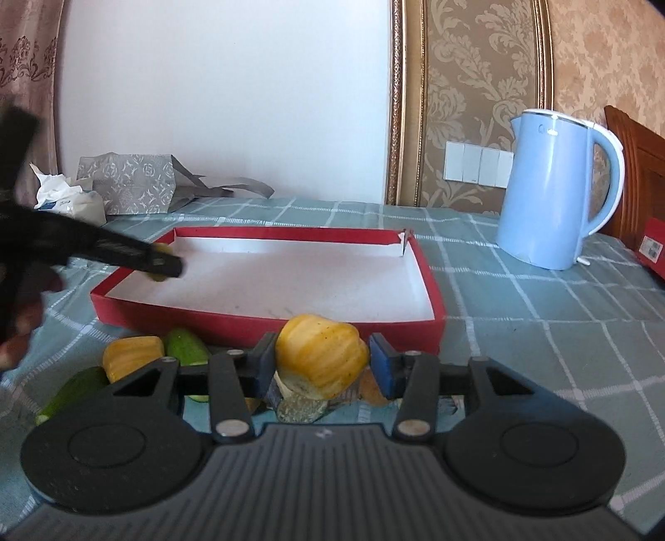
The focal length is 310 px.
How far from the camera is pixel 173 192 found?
0.551 m

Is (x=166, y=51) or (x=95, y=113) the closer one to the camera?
(x=166, y=51)

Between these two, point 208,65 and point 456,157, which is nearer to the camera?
point 456,157

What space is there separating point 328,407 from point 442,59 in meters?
0.705

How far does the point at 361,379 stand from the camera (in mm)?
193

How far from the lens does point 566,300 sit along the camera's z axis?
0.971ft

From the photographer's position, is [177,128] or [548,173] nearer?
[548,173]

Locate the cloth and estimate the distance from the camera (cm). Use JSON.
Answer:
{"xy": [540, 333], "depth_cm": 24.6}

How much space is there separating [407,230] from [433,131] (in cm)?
37.7

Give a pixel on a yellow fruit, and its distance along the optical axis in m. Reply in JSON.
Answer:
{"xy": [322, 360], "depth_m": 0.123}

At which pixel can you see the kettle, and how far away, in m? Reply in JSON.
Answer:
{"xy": [557, 192], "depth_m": 0.346}

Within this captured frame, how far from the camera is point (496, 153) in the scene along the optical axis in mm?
607

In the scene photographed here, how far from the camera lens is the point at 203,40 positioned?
2.200 ft

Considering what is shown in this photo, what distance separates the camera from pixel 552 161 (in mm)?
339

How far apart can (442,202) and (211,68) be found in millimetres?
718

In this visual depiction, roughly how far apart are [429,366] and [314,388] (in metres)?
0.058

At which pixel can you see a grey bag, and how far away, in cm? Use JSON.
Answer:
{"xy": [129, 185], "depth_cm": 54.3}

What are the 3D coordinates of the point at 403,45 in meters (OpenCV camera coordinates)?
(0.176, -0.471, 0.537)

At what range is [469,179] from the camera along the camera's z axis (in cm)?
64.6

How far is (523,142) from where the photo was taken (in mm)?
376

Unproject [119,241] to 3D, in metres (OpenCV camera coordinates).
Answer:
(-0.121, -0.013, 0.156)
